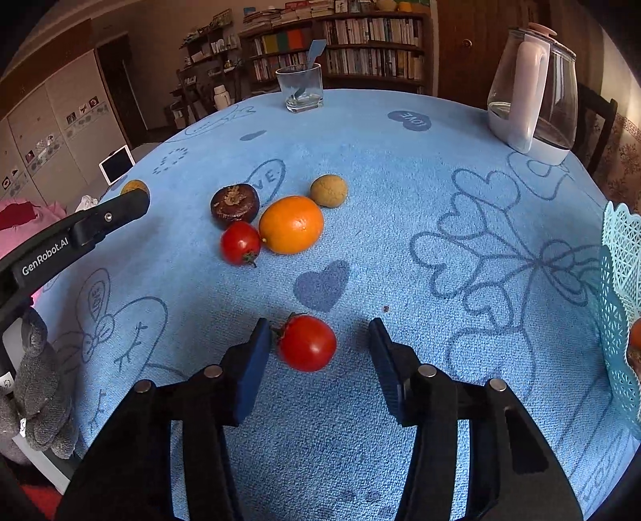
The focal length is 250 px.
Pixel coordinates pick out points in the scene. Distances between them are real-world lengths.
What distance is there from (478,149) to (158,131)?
5010mm

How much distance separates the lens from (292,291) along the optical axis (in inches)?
5.74

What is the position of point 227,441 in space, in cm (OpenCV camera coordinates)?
(-4.6, 9.0, 9.4)

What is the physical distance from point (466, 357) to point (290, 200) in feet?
0.453

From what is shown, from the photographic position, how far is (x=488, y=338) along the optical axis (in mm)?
107

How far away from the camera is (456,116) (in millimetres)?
290

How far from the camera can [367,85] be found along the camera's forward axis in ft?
4.908

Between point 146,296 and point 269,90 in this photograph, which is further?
point 269,90

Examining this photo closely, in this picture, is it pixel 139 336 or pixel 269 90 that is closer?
pixel 139 336

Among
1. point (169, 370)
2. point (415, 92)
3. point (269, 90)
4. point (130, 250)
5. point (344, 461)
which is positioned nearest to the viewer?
point (344, 461)

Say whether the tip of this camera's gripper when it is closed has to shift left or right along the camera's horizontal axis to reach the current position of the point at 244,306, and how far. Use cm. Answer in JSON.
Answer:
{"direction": "left", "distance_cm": 4.5}

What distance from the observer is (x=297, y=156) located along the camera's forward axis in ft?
0.780

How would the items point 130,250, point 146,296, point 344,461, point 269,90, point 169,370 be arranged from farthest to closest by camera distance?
point 269,90, point 130,250, point 146,296, point 169,370, point 344,461

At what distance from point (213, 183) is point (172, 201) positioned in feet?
0.163

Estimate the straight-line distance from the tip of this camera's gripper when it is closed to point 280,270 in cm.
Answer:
4.9

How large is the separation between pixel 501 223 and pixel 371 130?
188 mm

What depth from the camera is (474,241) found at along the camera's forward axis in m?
0.147

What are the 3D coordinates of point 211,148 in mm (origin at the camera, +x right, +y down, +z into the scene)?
(-147, -157, 290)

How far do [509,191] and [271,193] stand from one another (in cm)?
22.4

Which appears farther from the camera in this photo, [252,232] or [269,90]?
[269,90]

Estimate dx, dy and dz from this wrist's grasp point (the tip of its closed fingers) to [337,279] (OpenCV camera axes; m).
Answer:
(0.011, -0.027, 0.018)

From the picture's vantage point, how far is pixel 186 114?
249.1 cm

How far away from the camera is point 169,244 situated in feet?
0.616

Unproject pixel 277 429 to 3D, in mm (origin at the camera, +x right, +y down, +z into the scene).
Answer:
(-20, 80, 98)

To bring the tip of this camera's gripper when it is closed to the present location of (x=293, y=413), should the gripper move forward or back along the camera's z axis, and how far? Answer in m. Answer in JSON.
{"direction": "back", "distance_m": 0.027}

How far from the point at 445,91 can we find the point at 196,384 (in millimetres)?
2027

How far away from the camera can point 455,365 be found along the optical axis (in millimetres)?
104
